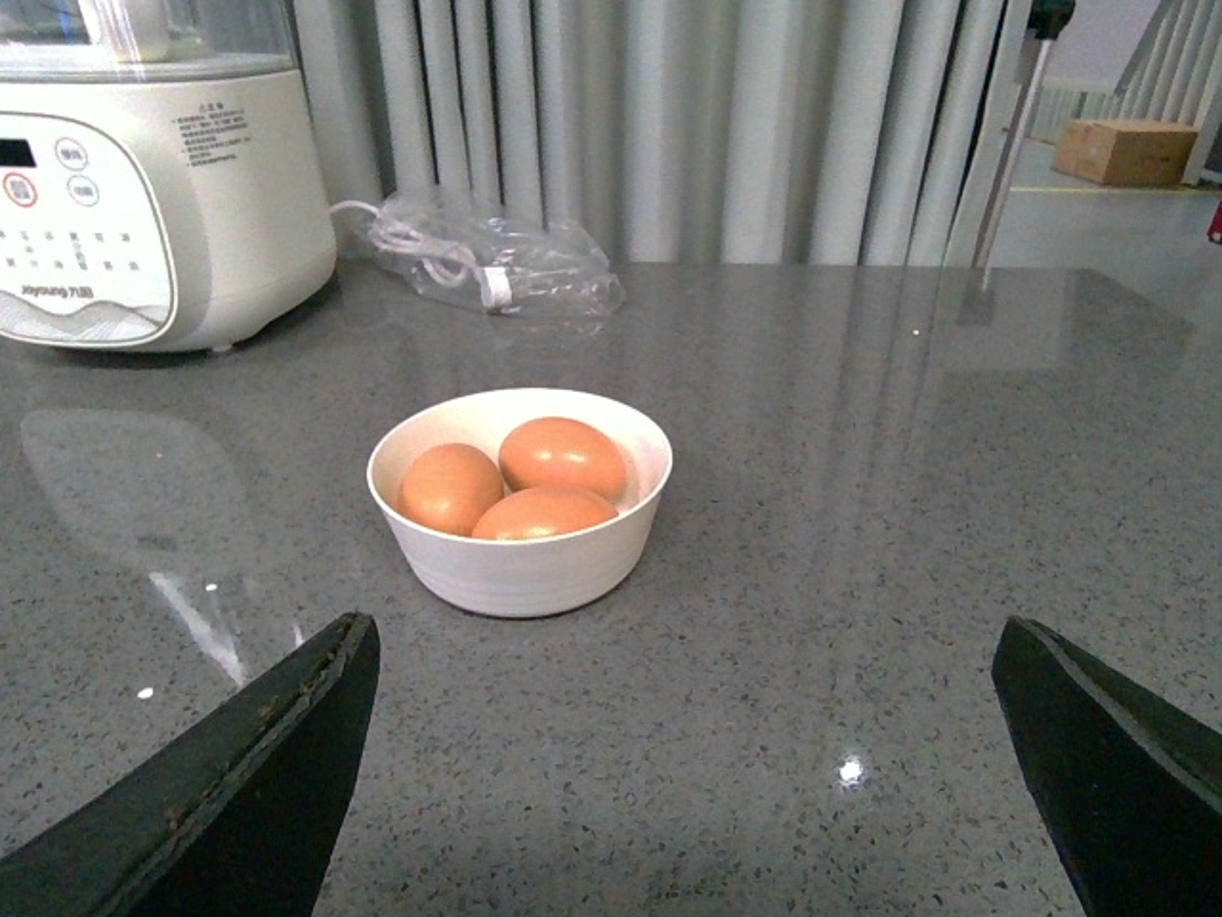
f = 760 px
Query: Before I go further, how long is the egg at (527, 514) in millimetres? Leave out the unit.
Result: 49
Query: Q: distance between the white bowl at (537, 577) and the egg at (527, 514) in millimetres? Leave out the unit.
Result: 23
Query: Distance of the egg at (527, 514) from the lens in millimetres? Leave out the unit.
Result: 272
Query: I want to know how far the white bowl is from the camera. Use millimetres. Leave out the unit.
Result: 264
